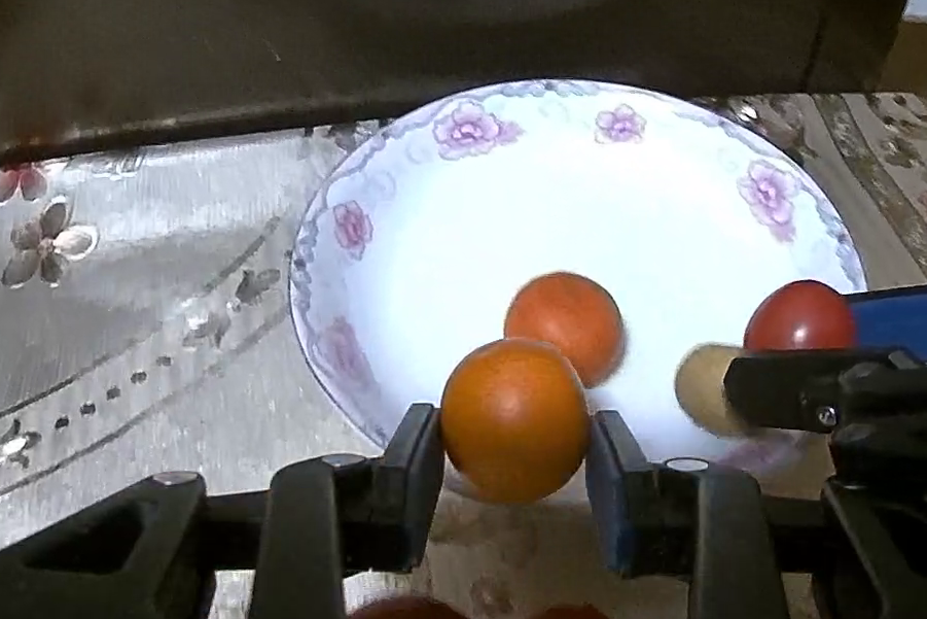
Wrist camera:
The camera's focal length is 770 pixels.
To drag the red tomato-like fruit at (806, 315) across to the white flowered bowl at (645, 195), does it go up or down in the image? Up
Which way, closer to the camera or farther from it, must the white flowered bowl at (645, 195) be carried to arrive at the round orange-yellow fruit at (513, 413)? Closer
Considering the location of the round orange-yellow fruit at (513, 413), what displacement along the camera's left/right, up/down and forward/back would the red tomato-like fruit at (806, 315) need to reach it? Left: 2.7 inches, down: 0.5 inches, back: 1.4 inches
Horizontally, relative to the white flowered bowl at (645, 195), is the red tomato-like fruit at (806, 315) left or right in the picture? Right
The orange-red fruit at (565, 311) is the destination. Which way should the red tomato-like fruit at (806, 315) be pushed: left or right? Left
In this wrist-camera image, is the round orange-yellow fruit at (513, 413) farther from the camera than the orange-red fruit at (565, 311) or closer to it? Closer
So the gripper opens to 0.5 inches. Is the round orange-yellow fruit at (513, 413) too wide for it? Yes
